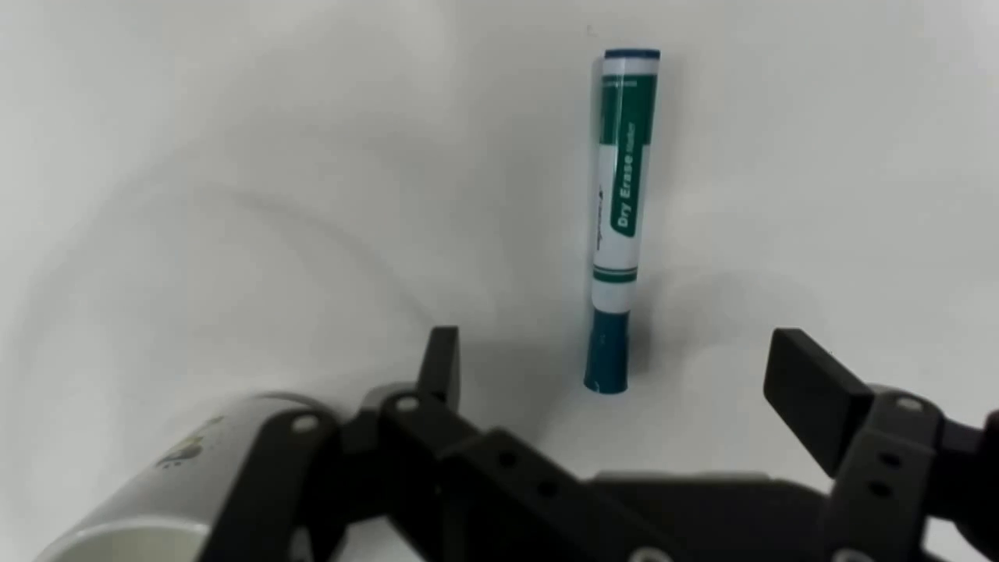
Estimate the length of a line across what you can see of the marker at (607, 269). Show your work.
True size ≈ 12.5 cm
Opposite edges: (596, 391), (629, 48)
Size in pixels = √((629 - 596)² + (391 - 48)²) = 345 px
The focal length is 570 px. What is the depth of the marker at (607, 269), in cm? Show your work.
Depth = focal length · true size / size in pixels = 570 · 12.5 / 345 = 20.7 cm
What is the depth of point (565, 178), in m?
0.212
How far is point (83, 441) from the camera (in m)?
0.239
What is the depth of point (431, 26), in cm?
19.5
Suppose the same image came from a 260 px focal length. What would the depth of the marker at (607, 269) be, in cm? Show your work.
Depth = focal length · true size / size in pixels = 260 · 12.5 / 345 = 9.4 cm
